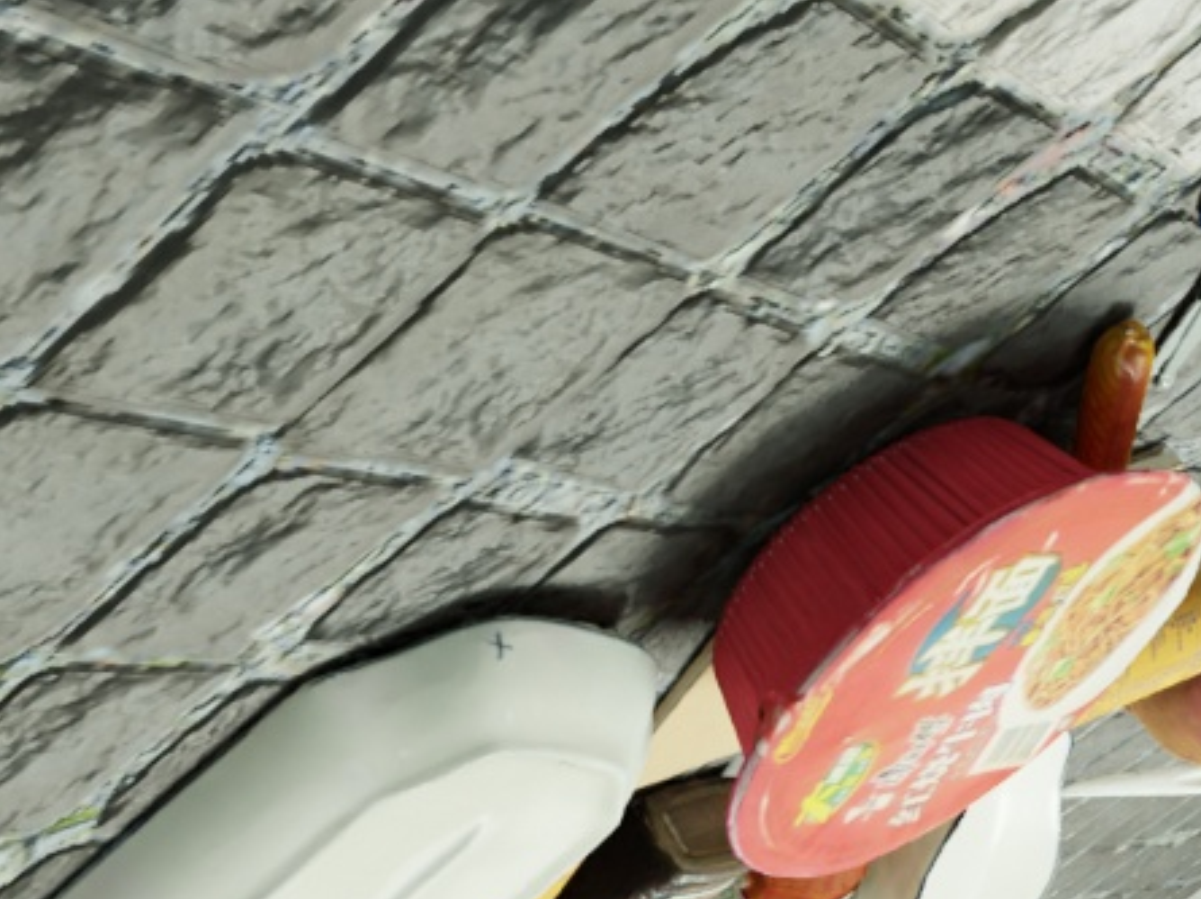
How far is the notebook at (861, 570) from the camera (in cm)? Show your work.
Opposite edges: (640, 780), (1164, 473)
True span ≈ 23.0 cm
Span in the image = √((1164 - 640)² + (780 - 473)²) = 607 px
Focal length ≈ 2480 px
Depth = focal length · true span / span in the image = 2480 · 23.0 / 607 = 94.0 cm
